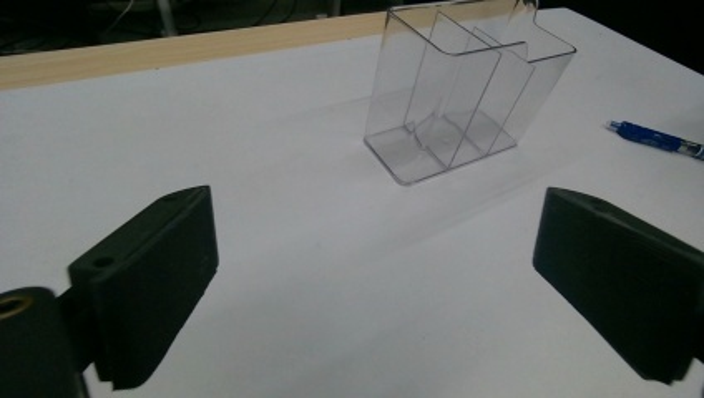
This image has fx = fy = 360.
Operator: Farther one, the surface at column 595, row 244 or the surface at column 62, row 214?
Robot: The surface at column 62, row 214.
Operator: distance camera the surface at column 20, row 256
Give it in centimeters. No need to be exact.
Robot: Approximately 19cm.
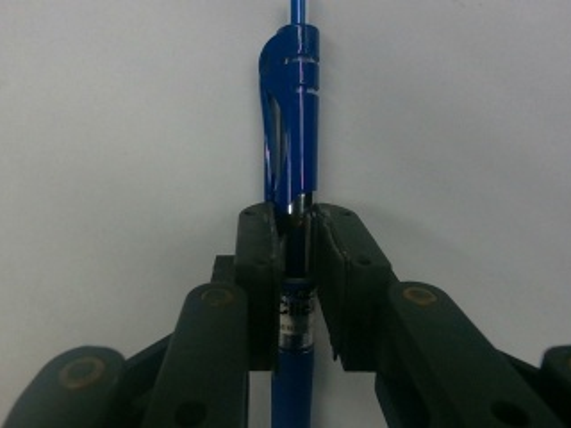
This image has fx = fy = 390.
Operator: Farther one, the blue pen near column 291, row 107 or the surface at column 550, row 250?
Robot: The surface at column 550, row 250.
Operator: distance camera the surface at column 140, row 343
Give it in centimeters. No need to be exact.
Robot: Approximately 11cm.
